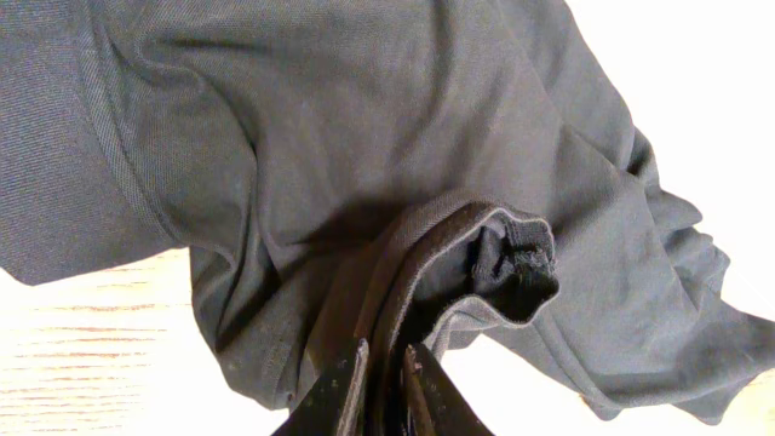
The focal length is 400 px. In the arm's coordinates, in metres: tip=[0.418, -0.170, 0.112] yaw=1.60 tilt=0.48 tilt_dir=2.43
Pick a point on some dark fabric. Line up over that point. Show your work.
Dark fabric: at (385, 155)
Going straight down, the gripper lands at: (319, 270)
Error right in the image ≈ 0.035 m
Error up in the image ≈ 0.054 m
Image right, in the arm's axes = (cos(yaw), sin(yaw)) = (cos(1.60), sin(1.60)) = (-0.029, 1.000)
Image up, in the arm's axes = (-sin(yaw), cos(yaw)) = (-1.000, -0.029)
Move = error right × image right + error up × image up = 0.035 × (-0.029, 1.000) + 0.054 × (-1.000, -0.029) = (-0.055, 0.033) m
New position = tip + move = (0.418, -0.170) + (-0.055, 0.033) = (0.363, -0.137) m
Length of the move = √((-0.055)² + 0.033²) = 0.064 m
Already lined up (within 0.02 m)? 0.064 ≥ 0.02, so no
